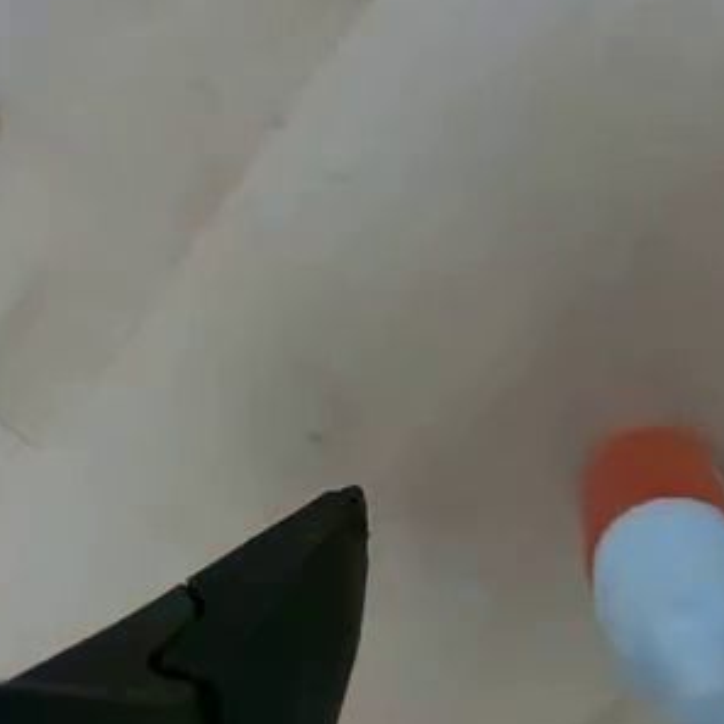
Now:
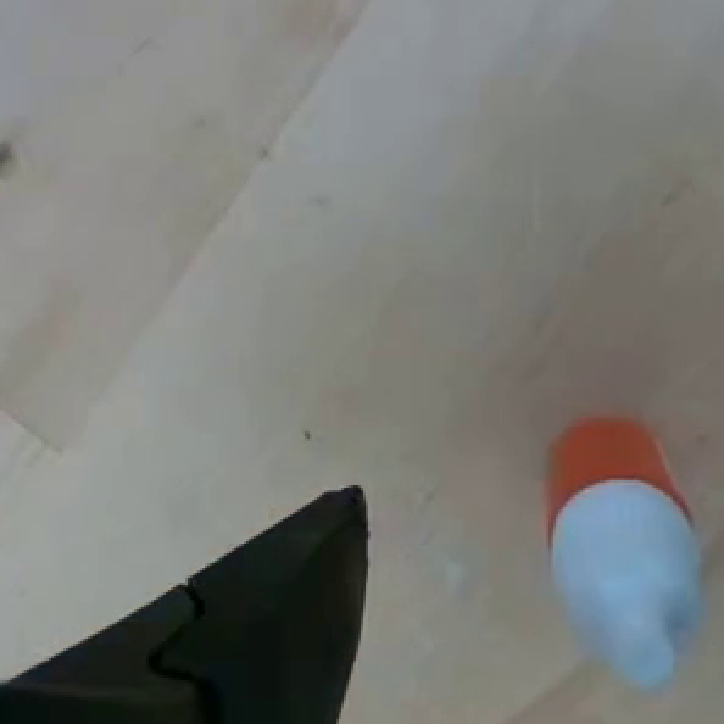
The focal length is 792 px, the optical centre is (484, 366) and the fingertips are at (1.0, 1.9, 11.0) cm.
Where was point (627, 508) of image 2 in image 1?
[688, 531]
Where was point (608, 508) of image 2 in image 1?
[662, 531]
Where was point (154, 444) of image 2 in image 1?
[140, 444]
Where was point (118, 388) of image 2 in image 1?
[103, 382]
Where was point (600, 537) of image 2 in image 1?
[657, 565]
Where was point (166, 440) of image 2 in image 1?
[154, 439]
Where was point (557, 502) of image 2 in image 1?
[598, 522]
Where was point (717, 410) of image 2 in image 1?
out of view
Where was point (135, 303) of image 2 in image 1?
[126, 288]
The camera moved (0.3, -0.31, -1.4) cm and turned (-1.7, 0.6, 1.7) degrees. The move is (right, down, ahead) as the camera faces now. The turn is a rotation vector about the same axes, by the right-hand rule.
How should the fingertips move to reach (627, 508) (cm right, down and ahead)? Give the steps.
Same point in image 1: (688, 531)
Lens distortion: small
Corrected for the turn = (688, 531) rotated by (1.7, -0.6, -1.7) degrees = (682, 500)
Disparity in x = 682 − 627 = 55 px
Pixels from centre = 682 − 484 = 198 px
Depth = (focal length × move right − pixels from centre × move ahead) ÷ disparity = (792 × 0.3 − 198 × (-1.4)) ÷ 55 = (237.6 − (-277.2)) ÷ 55 = 514.8 ÷ 55 = 9.4 cm
Right of the camera = (x − centre x) × depth ÷ focal length = (627 − 484) × 9.4 ÷ 792 = 1.7 cm
Down from the camera = (y − centre y) × depth ÷ focal length = (508 − 366) × 9.4 ÷ 792 = 1.7 cm
From the fingertips = (right, down, depth) − fingertips = (1.7, 1.7, 9.4) − (1.0, 1.9, 11.0) = (0.7, -0.2, -1.6) cm
Between the fingers? yes
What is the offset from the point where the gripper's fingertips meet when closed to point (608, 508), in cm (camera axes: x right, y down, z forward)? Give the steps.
Same point in image 1: (662, 531)
Lens distortion: small
Corrected for the turn = (662, 531) rotated by (1.7, -0.6, -1.7) degrees = (657, 501)
Disparity in x = 657 − 608 = 49 px
Pixels from centre = 657 − 484 = 173 px
Depth = (focal length × move right − pixels from centre × move ahead) ÷ disparity = (792 × 0.3 − 173 × (-1.4)) ÷ 49 = (237.6 − (-242.2)) ÷ 49 = 479.8 ÷ 49 = 9.8 cm
Right of the camera = (x − centre x) × depth ÷ focal length = (608 − 484) × 9.8 ÷ 792 = 1.5 cm
Down from the camera = (y − centre y) × depth ÷ focal length = (508 − 366) × 9.8 ÷ 792 = 1.8 cm
From the fingertips = (right, down, depth) − fingertips = (1.5, 1.8, 9.8) − (1.0, 1.9, 11.0) = (0.5, -0.1, -1.2) cm
Between the fingers? yes
